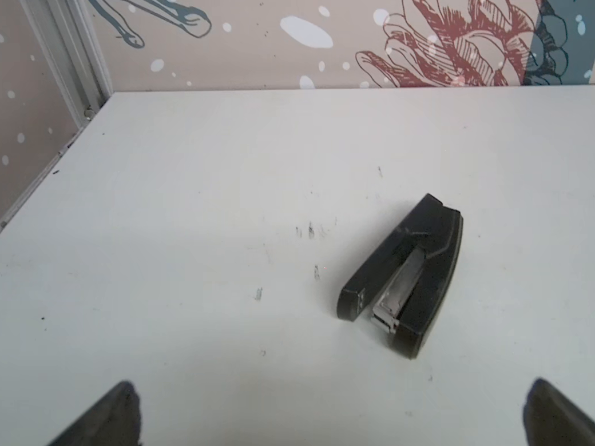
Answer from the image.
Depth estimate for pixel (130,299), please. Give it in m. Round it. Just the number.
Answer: 0.27
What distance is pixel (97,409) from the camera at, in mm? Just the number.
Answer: 90
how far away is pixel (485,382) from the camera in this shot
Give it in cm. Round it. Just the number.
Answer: 21
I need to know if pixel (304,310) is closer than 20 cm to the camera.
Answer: No
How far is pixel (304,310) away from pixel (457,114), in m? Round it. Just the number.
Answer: 0.27
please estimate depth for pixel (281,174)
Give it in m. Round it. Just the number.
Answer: 0.34
